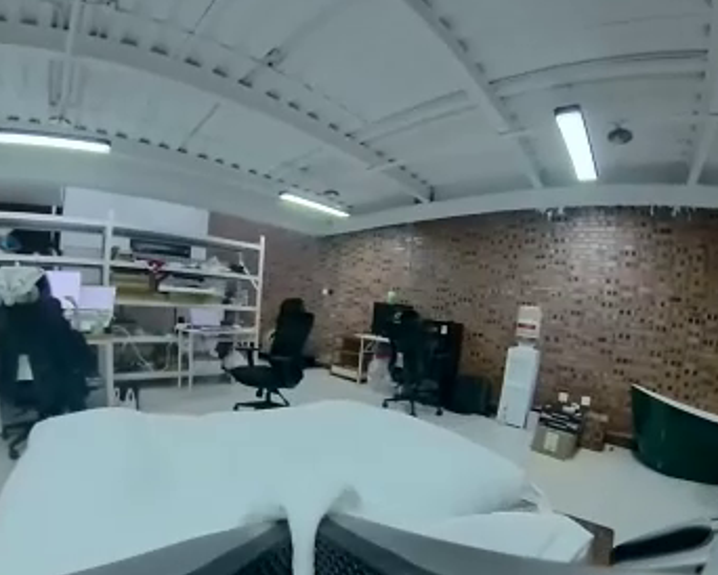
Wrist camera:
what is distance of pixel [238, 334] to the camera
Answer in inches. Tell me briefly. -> Seen from the camera, pixel [238, 334] lies at a depth of 135.2 inches.
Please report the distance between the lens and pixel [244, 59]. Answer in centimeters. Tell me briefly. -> The z-distance from the camera to pixel [244, 59] is 206.9 centimeters.
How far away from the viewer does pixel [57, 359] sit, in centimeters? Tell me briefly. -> The distance between the lens and pixel [57, 359] is 132.2 centimeters.
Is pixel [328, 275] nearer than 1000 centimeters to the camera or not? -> yes
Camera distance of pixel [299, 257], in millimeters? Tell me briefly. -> From the lens, pixel [299, 257] is about 6136 millimeters away.
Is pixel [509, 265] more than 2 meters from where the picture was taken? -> yes
